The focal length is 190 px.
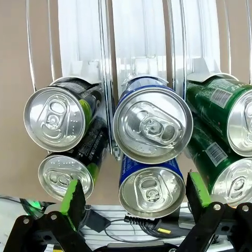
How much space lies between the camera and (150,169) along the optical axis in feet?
0.42

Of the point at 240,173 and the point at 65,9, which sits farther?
the point at 65,9

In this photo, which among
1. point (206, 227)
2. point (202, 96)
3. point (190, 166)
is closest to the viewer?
point (206, 227)

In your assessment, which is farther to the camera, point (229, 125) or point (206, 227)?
point (229, 125)

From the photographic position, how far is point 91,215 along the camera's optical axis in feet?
1.69

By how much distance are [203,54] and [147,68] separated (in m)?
0.08

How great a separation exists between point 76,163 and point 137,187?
0.173 ft

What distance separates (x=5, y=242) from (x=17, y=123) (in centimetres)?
38.2

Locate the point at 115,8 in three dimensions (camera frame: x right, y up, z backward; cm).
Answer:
(-1.2, 15.0, -20.9)

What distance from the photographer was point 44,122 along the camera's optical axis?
0.14m

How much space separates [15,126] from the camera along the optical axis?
0.906 ft

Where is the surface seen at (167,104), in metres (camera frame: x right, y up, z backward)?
(0.025, 0.013, -0.114)

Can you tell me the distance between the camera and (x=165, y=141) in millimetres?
120

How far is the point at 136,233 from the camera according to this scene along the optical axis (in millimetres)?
538

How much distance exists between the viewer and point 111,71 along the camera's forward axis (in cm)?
23.9

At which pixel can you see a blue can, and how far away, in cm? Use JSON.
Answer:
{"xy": [152, 191], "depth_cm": 13.3}

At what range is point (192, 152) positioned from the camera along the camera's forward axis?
199 mm
